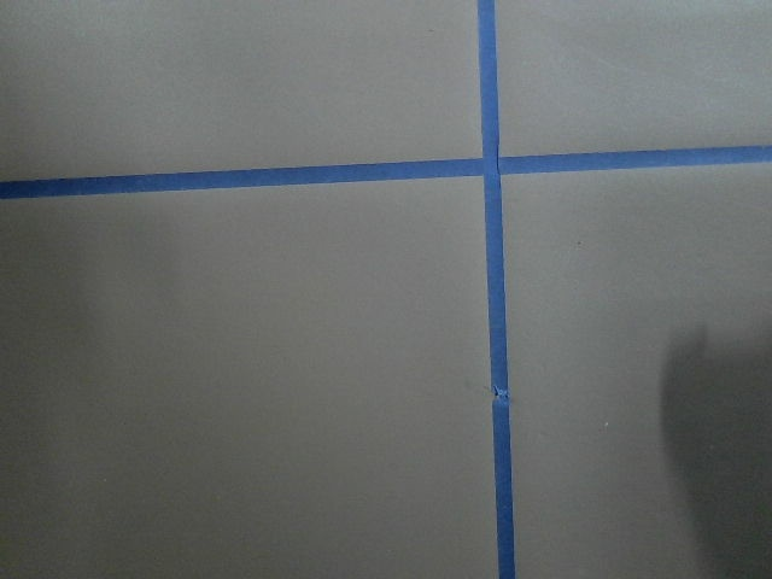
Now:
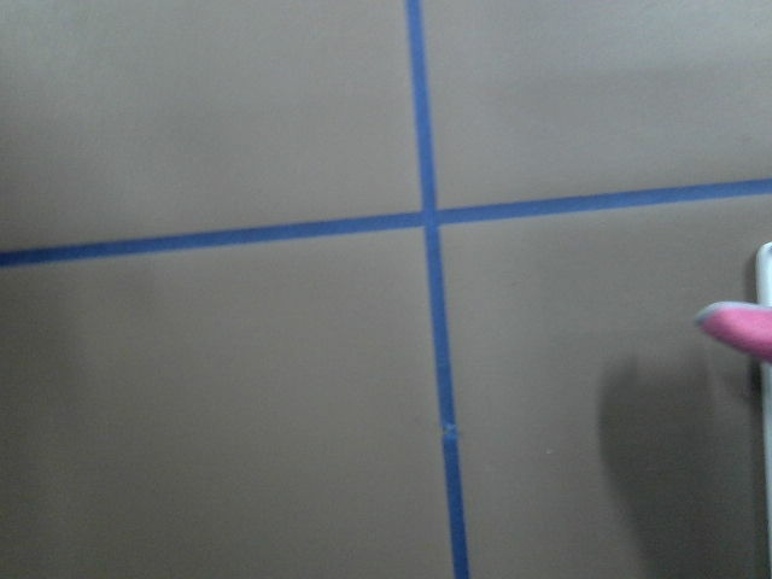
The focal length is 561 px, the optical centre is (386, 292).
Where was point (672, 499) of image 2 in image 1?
[734, 480]
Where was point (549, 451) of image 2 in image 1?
[606, 423]
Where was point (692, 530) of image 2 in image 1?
[753, 512]
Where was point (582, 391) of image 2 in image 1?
[645, 361]
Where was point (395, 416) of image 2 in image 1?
[443, 379]
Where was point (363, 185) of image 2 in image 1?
[420, 127]
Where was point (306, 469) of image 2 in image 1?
[346, 431]
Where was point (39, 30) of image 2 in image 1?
out of view
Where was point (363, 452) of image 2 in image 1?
[407, 416]
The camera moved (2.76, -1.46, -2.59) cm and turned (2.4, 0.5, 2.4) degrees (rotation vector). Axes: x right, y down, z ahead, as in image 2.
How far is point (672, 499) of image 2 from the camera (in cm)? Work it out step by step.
Match in image 1: (734, 480)
Lens distortion: small
With the camera's turn undone = (734, 480) rotated by (-2.4, -0.5, -2.4) degrees = (740, 491)
Parallax in x = 740 − 672 = 68 px
Pixels from centre = 740 − 386 = 354 px
Depth = (focal length × move right − pixels from centre × move ahead) ÷ parallax = (561 × 2.76 − 354 × (-2.59)) ÷ 68 = (1548.36 − (-916.86)) ÷ 68 = 2465.22 ÷ 68 = 36.3 cm
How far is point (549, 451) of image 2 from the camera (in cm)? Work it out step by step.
Match in image 1: (606, 423)
Lens distortion: small
With the camera's turn undone = (606, 423) rotated by (-2.4, -0.5, -2.4) degrees = (608, 438)
Parallax in x = 608 − 549 = 59 px
Pixels from centre = 608 − 386 = 222 px
Depth = (focal length × move right − pixels from centre × move ahead) ÷ parallax = (561 × 2.76 − 222 × (-2.59)) ÷ 59 = (1548.36 − (-574.98)) ÷ 59 = 2123.34 ÷ 59 = 36.0 cm
